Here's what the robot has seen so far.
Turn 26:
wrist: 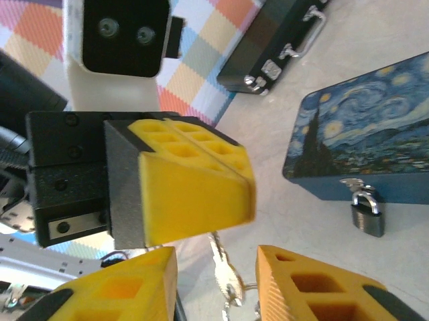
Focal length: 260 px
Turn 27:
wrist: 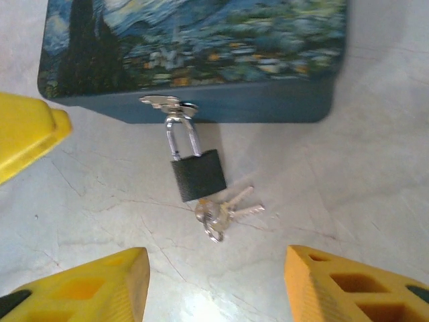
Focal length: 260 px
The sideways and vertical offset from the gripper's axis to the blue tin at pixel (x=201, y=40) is 0 inches to the left and 3 inches up.
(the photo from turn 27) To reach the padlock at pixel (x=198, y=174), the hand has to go left.
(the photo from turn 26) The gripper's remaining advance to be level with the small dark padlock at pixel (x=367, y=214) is 6 inches.
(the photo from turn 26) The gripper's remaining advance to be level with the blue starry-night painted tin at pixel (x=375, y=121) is 7 inches.
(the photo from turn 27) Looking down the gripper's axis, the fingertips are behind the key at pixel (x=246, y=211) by 3 inches.
